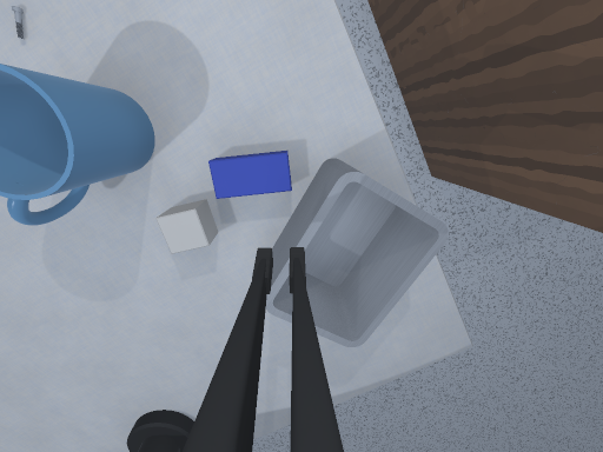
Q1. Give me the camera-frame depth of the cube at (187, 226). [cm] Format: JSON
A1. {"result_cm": 23.8}

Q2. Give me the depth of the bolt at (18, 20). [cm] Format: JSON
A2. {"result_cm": 20.7}

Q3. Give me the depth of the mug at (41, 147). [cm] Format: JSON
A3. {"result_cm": 20.7}

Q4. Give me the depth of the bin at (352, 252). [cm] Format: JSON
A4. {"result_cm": 29.3}

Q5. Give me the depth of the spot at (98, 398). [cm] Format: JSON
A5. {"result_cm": 35.1}

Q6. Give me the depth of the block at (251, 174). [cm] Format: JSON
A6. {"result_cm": 23.3}

